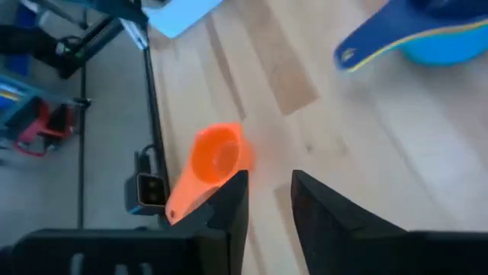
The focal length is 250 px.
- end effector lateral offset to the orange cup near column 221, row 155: 1.7 inches to the left
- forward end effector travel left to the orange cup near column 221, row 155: 7.4 inches
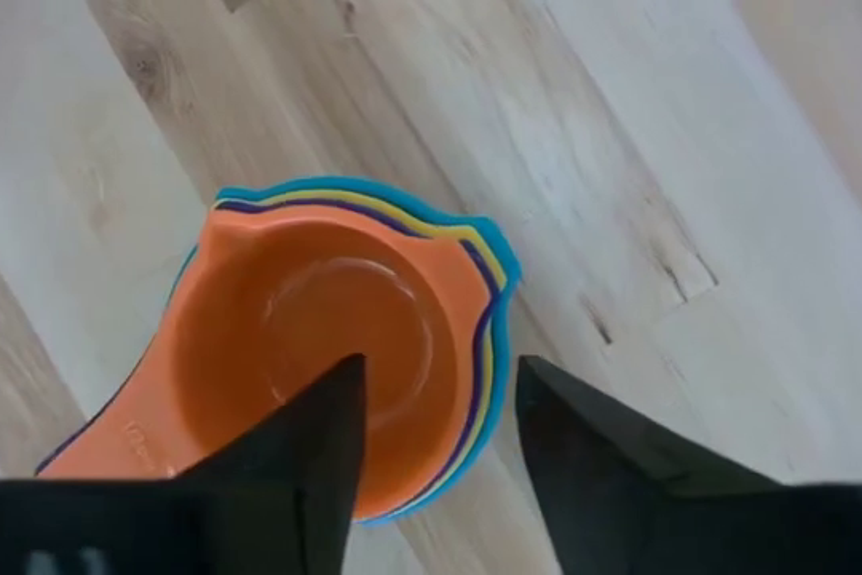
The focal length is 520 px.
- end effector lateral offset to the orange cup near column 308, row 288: 1.3 inches to the left
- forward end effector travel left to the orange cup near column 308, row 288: 1.2 inches
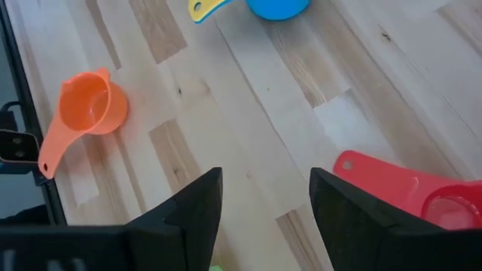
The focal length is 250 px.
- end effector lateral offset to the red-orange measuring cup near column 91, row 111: 8.0 inches to the left
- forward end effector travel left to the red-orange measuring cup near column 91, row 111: 7.9 inches
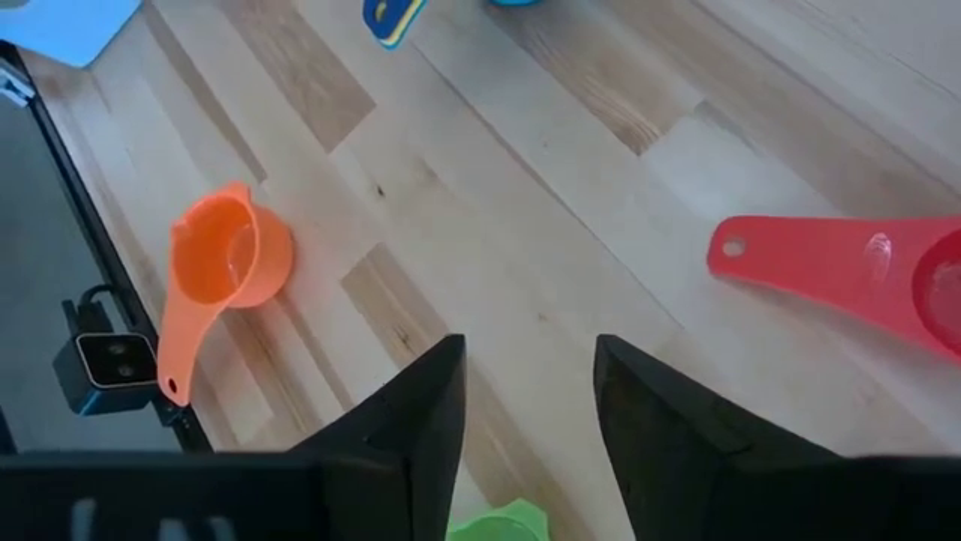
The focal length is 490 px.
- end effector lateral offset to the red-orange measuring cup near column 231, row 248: 7.1 inches to the left
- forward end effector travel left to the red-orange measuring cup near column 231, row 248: 8.4 inches
